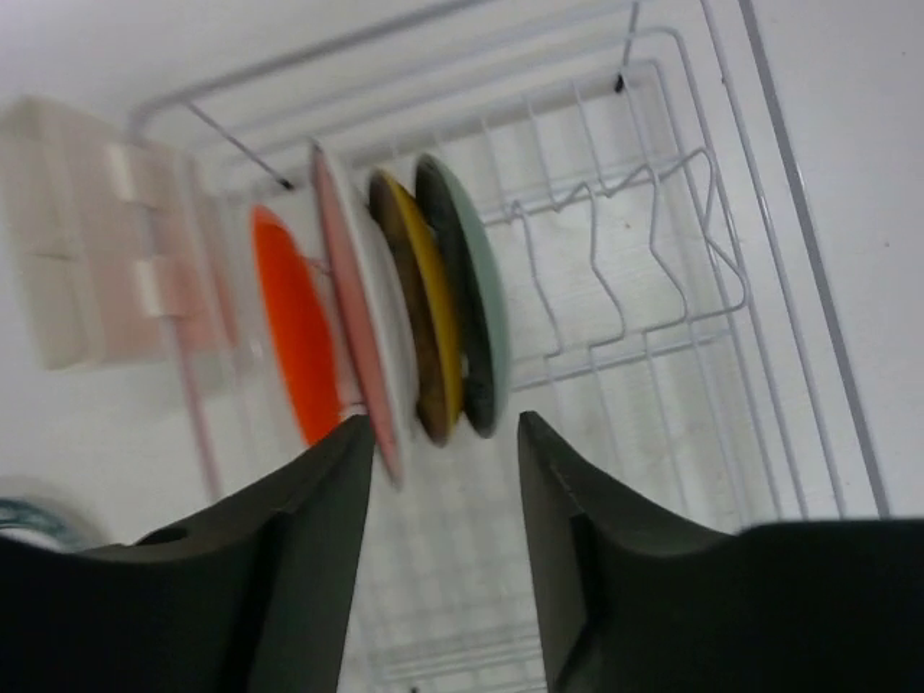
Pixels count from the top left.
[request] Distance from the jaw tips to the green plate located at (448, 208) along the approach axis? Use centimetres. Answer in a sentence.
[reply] Looking down the gripper's axis, the fingertips are behind the green plate located at (448, 208) by 12.2 centimetres.
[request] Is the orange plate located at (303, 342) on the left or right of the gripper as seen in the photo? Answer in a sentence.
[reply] With respect to the fingers, the orange plate located at (303, 342) is located on the left.
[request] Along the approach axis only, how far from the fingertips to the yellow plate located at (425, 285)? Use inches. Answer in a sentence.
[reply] The remaining forward travel before the fingers are even with the yellow plate located at (425, 285) is 3.6 inches.
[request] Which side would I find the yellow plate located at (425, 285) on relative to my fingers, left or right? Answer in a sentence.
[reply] In the photo, the yellow plate located at (425, 285) is found to the left of the gripper.
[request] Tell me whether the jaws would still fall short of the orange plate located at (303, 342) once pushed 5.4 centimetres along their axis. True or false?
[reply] true
